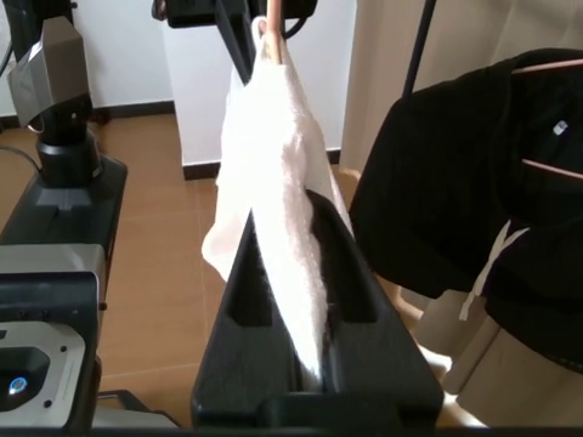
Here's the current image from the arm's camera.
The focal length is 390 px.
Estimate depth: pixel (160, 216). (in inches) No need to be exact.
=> 69 in
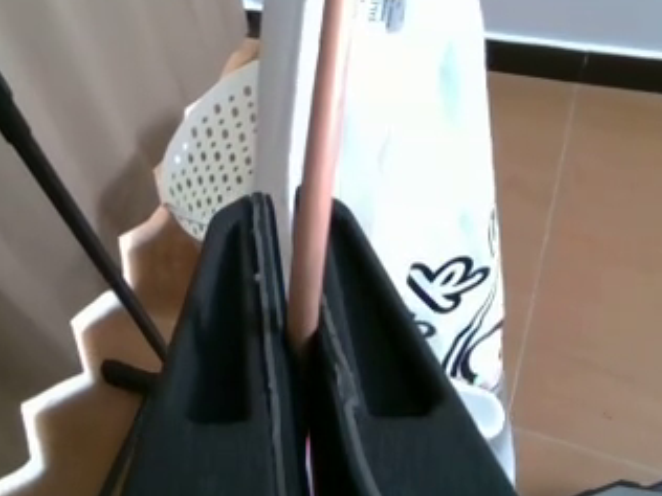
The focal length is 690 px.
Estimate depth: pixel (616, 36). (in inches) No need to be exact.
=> 55 in
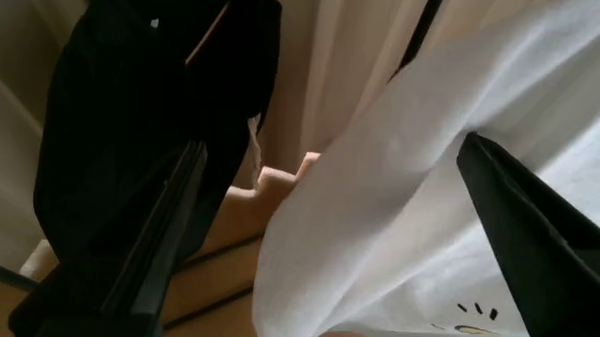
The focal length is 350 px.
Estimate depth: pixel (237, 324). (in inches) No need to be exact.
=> 45 in
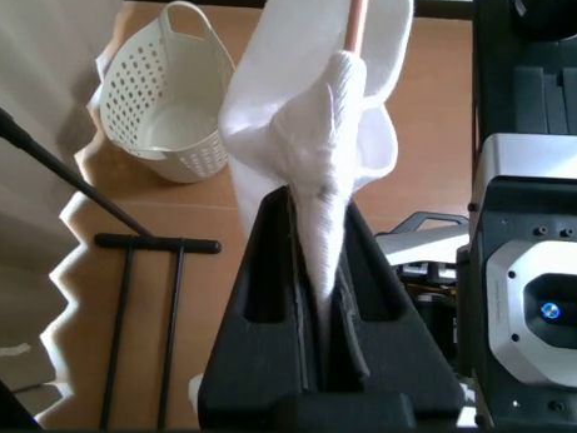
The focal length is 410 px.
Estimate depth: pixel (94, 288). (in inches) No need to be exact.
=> 49 in
